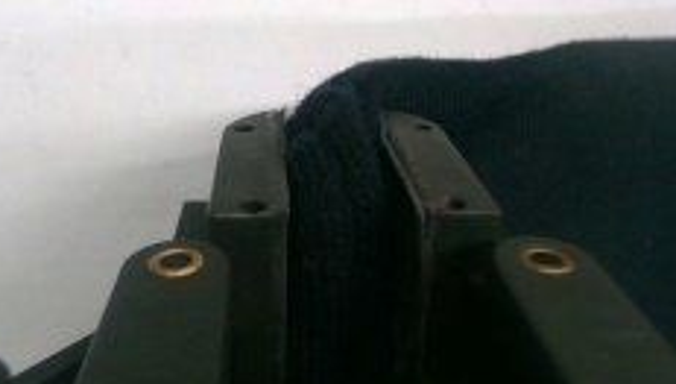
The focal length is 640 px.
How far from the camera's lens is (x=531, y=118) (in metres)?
0.152

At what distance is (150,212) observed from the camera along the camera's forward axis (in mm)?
123

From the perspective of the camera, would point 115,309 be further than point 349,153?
No

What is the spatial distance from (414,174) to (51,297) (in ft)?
0.220

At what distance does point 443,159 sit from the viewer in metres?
0.097

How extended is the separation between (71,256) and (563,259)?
84mm

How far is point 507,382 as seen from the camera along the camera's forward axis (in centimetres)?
7.0

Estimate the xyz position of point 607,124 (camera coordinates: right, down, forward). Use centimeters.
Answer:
(6.7, -1.7, 16.3)

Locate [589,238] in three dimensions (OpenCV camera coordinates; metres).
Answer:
(0.057, 0.011, 0.148)

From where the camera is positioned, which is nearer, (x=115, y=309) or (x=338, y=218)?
(x=115, y=309)

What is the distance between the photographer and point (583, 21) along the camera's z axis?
0.673ft

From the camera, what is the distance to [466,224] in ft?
0.274

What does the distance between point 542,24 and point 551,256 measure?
0.444 feet

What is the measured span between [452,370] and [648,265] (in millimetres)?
85

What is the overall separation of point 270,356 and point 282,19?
0.336 feet

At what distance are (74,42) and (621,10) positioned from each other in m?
0.172

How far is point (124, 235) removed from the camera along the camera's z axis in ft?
0.390

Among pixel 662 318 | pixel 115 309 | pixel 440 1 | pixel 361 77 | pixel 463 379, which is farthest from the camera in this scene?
pixel 440 1

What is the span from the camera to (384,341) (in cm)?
9.5

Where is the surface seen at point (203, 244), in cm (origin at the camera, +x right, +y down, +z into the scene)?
(-1.7, 0.7, 7.9)

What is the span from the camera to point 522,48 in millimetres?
188

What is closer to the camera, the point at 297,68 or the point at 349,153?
the point at 349,153

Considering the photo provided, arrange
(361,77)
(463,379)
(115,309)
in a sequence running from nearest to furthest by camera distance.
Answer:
(115,309), (463,379), (361,77)
